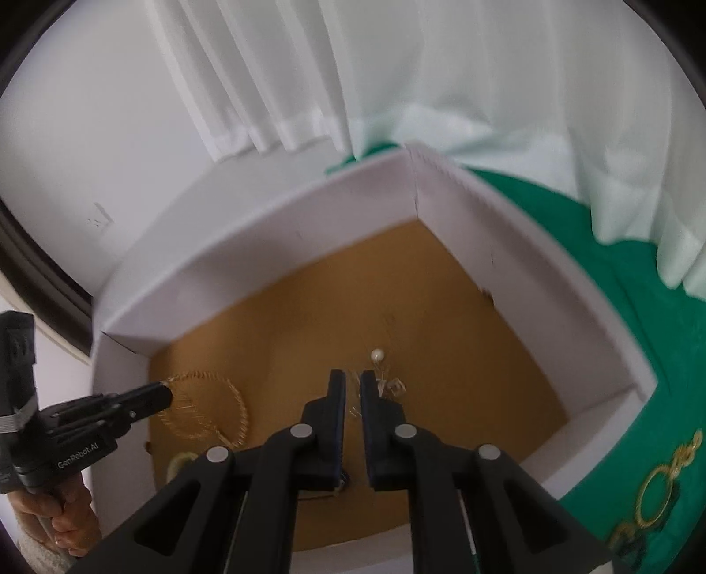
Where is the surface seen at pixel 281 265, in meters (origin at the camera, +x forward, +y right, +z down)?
(0.316, -0.080, -0.046)

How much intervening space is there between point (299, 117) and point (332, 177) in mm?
423

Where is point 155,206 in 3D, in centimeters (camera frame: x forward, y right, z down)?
(65.7, -61.0, -30.8)

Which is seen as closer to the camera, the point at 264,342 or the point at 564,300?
the point at 564,300

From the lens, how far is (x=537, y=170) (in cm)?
29.5

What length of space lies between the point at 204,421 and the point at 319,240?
246 millimetres

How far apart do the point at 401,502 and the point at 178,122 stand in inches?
39.91

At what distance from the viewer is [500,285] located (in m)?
0.216

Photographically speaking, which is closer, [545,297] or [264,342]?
[545,297]

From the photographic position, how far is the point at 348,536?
16.2 cm

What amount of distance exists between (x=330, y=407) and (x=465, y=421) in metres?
0.153

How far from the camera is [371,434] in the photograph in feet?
0.271

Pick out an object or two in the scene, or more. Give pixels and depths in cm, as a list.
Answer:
- pearl earring [377,354]: 24.5 cm

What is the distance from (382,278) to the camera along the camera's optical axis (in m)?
0.292

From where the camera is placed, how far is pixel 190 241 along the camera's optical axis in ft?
1.617

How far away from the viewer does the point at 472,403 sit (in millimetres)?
199

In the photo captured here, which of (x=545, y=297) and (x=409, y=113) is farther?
(x=409, y=113)

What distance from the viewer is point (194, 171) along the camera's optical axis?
71.2 centimetres
